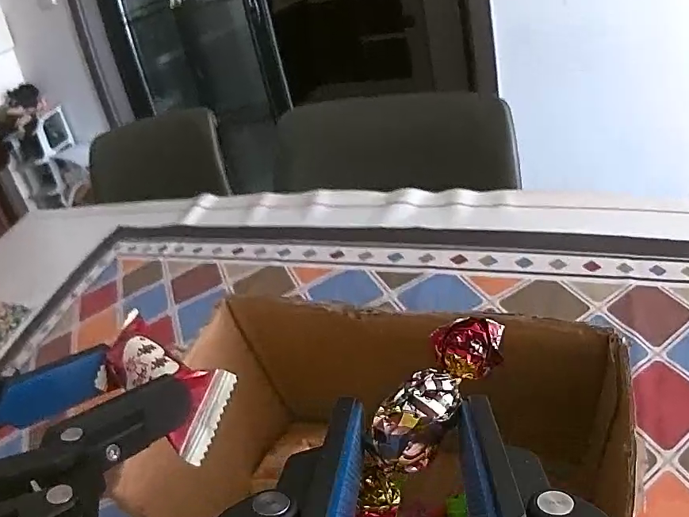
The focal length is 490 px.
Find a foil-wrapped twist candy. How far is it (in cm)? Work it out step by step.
Location: (405, 432)
Edge pixels: (389, 397), (444, 434)
Size in pixels = √((444 - 389)² + (434 - 397)²) = 66 px
Actual size ≈ 1.6 cm
Distance from the camera = focal length × actual size / size in pixels = 490 × 1.6 / 66 = 11.9 cm
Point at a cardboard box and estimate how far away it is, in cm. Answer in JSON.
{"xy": [560, 392], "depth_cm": 26.3}
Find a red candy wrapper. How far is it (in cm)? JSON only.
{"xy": [136, 357], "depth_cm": 16.5}
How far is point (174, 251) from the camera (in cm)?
64.8
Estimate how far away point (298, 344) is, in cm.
29.7
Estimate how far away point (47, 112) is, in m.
1.616
